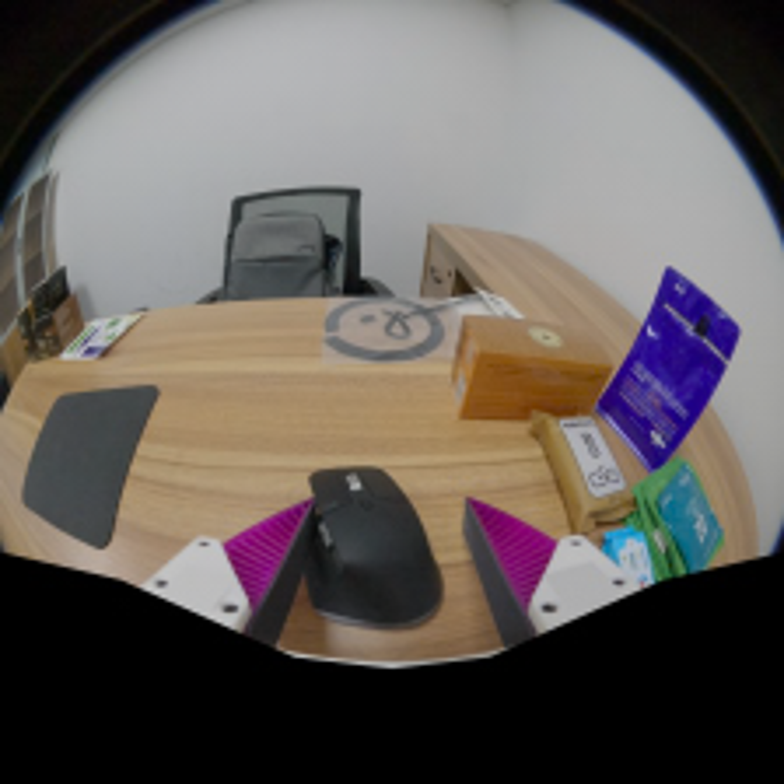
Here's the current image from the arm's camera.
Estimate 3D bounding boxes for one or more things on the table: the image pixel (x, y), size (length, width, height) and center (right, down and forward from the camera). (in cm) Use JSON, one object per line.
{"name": "black computer mouse", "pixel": [372, 561], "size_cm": [9.8, 7.4, 5.1], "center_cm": [-1.3, 9.2, 16.2]}
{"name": "brown paper package", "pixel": [586, 512], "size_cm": [13.3, 6.4, 3.1], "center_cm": [14.7, 7.5, 21.5]}

